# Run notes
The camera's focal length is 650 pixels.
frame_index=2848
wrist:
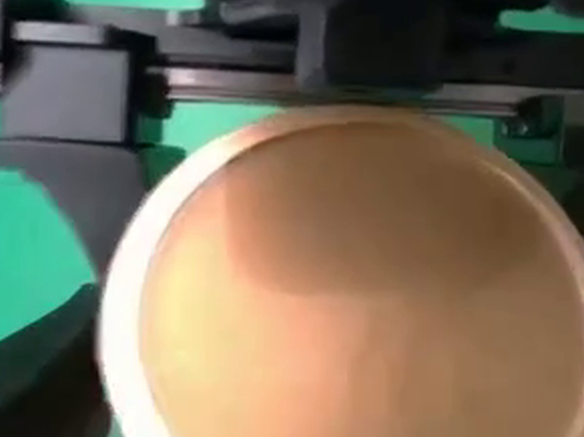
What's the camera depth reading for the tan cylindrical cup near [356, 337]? 8.0 cm
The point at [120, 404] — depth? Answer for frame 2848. 7.5 cm
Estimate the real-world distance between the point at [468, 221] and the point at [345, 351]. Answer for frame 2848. 2.2 cm
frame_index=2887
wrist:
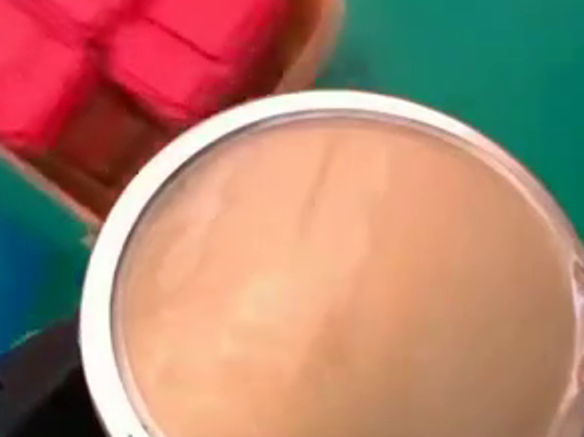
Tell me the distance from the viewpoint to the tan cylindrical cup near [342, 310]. 7.6 cm
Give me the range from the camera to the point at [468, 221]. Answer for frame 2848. 8.2 cm
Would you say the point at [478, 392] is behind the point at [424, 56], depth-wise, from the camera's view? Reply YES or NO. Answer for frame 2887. NO
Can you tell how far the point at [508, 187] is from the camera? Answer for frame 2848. 8.1 cm
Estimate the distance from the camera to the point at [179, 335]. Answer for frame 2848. 7.9 cm
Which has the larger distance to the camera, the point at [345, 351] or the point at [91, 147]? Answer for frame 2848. The point at [91, 147]
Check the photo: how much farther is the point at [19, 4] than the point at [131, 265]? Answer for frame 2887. 17.2 cm
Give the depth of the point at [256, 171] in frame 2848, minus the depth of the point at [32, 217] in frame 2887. -24.3 cm
